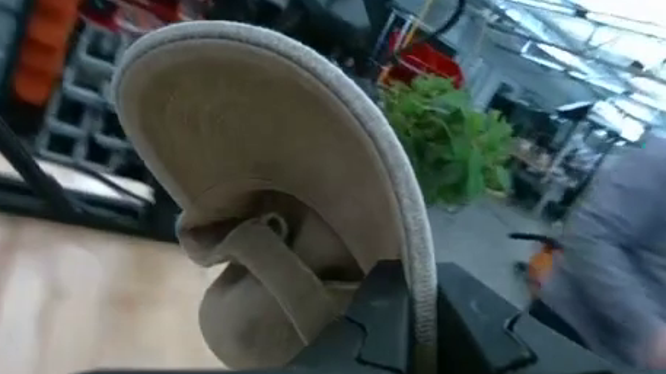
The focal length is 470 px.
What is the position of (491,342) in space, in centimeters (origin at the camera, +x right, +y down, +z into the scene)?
(2.2, 2.2, 6.4)

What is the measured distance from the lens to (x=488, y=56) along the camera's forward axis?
4.957 m

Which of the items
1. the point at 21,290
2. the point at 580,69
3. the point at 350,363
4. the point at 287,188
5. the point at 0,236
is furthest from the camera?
the point at 580,69

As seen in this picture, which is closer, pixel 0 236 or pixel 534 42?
pixel 0 236

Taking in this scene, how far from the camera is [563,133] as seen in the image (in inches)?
196.12

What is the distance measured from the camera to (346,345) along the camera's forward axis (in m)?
0.065

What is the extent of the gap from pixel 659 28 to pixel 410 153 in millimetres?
4615

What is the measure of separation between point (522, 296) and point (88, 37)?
11.384 ft

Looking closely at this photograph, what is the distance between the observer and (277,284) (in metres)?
0.149

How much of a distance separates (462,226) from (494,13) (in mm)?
2220

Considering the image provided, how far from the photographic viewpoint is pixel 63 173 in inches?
31.04

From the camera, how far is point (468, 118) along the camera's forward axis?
24.53 inches

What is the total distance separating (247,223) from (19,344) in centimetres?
46.7

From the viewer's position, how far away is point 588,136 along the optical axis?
4.899m

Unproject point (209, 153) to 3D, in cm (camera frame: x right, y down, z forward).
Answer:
(-4.0, -1.1, 15.7)

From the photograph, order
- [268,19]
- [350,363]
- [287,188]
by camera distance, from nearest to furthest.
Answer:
[350,363] → [287,188] → [268,19]

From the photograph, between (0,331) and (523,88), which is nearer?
(0,331)

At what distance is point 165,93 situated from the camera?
0.454ft

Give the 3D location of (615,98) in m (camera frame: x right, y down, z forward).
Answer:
(2.921, -0.920, 4.657)

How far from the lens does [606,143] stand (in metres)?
4.852

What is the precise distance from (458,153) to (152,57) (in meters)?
0.533

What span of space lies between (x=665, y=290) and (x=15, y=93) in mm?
2808

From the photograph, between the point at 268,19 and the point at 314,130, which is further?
the point at 268,19
